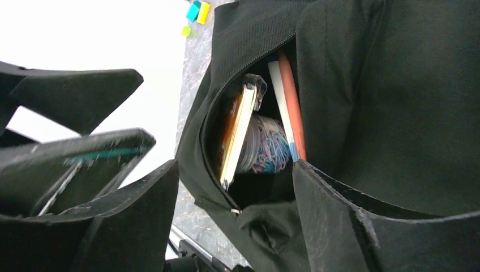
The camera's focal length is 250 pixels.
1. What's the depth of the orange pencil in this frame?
199mm
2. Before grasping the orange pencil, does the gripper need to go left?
nope
